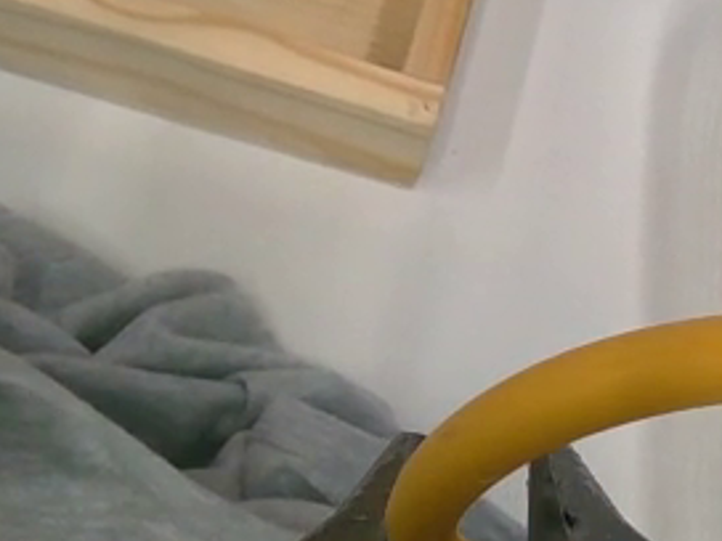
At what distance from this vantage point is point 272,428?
304mm

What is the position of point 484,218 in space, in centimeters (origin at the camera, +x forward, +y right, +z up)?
(38.7, 4.7, 1.9)

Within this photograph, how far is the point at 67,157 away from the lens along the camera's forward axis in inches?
14.91

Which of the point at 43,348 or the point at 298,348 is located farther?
the point at 298,348

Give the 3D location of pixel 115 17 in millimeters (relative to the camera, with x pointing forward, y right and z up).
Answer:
(340, -75, 79)

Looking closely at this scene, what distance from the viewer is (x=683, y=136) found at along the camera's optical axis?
0.41 metres

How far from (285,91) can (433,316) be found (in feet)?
0.31

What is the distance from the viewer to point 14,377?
0.876 ft

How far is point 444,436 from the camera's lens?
0.09 metres

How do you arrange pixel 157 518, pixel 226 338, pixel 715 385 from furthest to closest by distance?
pixel 226 338 > pixel 157 518 > pixel 715 385

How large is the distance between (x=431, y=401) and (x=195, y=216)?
0.10 meters

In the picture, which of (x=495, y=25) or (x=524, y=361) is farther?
(x=495, y=25)

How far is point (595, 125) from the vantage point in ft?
1.33

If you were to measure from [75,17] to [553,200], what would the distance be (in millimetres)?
177

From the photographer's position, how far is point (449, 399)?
1.192 feet

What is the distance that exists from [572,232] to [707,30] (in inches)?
4.52

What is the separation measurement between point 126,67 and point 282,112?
53mm

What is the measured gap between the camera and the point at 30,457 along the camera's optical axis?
25.9 cm

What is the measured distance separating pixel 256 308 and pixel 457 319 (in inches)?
2.79

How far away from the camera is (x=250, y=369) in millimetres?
334

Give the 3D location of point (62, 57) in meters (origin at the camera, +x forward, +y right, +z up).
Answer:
(0.364, -0.097, 0.070)

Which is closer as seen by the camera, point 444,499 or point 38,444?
point 444,499

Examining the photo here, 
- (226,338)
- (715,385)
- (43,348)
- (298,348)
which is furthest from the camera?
(298,348)
